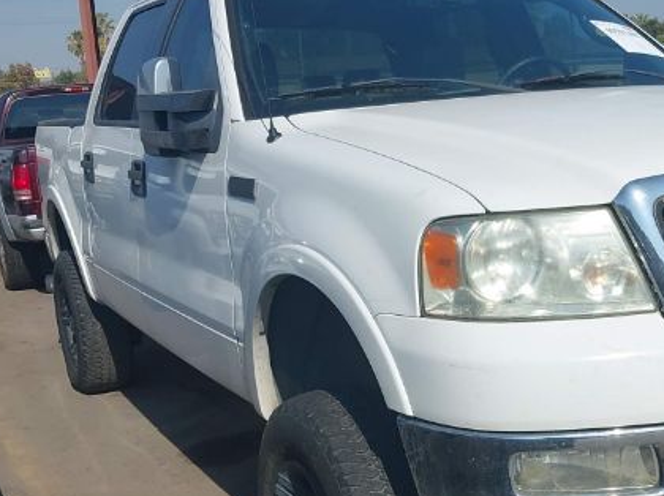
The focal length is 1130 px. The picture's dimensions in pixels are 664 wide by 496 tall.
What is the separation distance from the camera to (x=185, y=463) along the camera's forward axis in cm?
520

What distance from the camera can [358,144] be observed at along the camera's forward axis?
10.3ft

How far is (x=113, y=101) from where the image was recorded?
543 cm

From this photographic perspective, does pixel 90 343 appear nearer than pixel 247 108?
No

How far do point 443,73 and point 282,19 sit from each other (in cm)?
59

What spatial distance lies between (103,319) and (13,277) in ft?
15.6

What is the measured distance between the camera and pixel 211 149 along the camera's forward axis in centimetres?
382

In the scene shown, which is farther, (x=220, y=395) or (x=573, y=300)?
(x=220, y=395)

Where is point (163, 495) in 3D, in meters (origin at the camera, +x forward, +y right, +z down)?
(4.84, -0.71, 1.04)

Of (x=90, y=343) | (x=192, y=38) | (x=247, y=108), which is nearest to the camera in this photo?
(x=247, y=108)

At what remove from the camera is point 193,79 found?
429 centimetres

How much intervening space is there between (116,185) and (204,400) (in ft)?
5.24

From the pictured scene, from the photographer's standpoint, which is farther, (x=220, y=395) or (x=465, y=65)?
(x=220, y=395)

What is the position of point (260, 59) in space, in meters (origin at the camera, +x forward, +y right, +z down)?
(3.87, -0.23, -0.63)

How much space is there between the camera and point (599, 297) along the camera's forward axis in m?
2.51

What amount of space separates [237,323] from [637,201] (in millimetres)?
1545

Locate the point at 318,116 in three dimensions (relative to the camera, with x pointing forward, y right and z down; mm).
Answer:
(3541, -38, -404)

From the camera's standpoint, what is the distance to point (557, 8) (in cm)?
437

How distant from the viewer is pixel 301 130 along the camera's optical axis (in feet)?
11.3

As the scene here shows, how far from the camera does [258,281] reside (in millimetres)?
3410

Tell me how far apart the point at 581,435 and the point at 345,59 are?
6.18 ft

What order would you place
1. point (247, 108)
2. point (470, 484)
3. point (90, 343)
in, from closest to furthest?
point (470, 484), point (247, 108), point (90, 343)

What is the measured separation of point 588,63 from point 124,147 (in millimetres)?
2013
